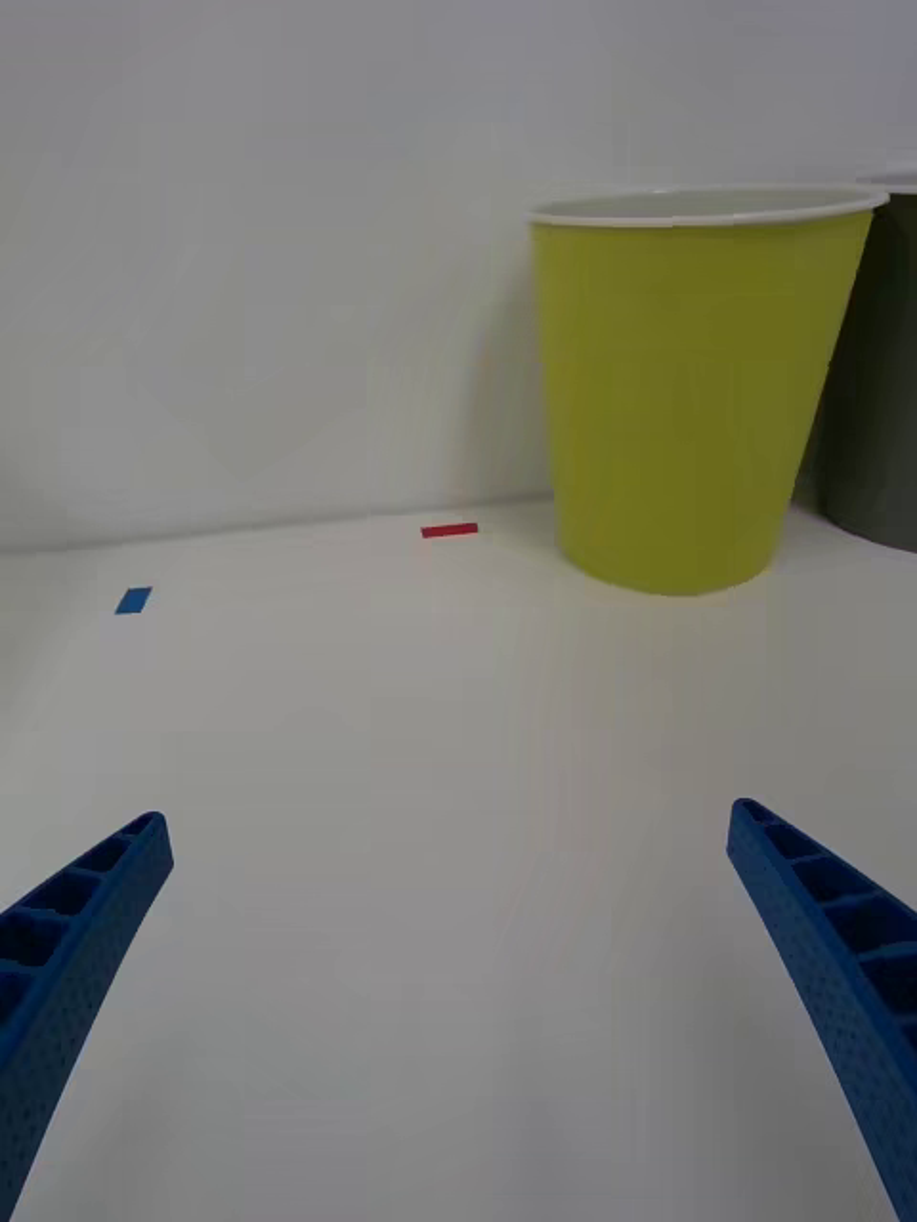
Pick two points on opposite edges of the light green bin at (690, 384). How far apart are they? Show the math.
Physical size ≈ 28.3 cm
Edges: (708, 191), (721, 589)
Apparent size = √((721 - 708)² + (589 - 191)²) = 398 px
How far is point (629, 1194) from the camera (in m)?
0.204
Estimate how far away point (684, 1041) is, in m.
0.241
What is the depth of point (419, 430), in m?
0.611
